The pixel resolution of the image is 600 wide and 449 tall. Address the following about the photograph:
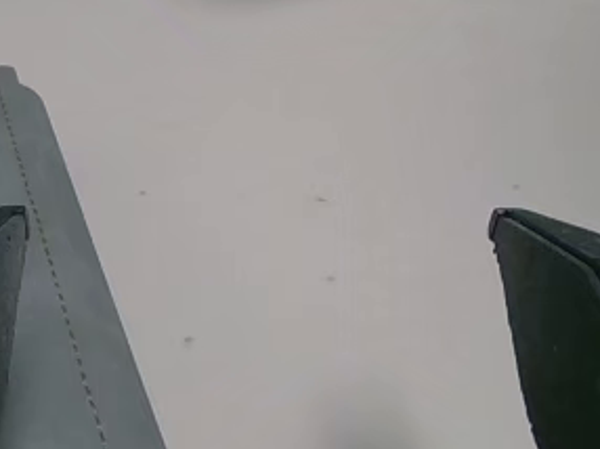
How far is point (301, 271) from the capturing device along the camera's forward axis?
205mm

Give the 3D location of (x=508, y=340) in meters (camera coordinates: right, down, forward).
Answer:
(0.045, 0.025, 0.190)

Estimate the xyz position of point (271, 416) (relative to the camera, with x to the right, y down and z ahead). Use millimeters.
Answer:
(-6, 40, 175)

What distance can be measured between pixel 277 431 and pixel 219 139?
0.100m

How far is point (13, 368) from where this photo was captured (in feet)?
0.504

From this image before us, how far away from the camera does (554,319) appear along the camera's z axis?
0.108 m

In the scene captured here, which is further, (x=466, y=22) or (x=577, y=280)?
(x=466, y=22)

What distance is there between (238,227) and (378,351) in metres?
0.052

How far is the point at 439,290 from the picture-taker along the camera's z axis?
20.0 cm

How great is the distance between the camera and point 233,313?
0.195m

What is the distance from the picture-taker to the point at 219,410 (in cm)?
17.6

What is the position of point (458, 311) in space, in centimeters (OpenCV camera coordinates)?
(3.6, 2.0, 19.6)

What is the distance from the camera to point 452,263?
0.677ft

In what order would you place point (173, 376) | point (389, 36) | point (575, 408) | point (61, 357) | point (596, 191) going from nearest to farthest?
point (575, 408) < point (61, 357) < point (173, 376) < point (596, 191) < point (389, 36)

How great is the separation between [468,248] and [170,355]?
0.078 m

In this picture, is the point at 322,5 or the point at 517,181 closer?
the point at 517,181

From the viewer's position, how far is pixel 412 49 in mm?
275

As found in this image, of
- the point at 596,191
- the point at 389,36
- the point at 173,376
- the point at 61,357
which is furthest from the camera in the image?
the point at 389,36

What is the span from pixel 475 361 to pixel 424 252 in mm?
34

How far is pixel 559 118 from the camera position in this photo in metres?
0.247

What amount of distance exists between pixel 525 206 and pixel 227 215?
77mm

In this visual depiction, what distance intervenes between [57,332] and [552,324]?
0.097 meters

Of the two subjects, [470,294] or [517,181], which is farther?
[517,181]
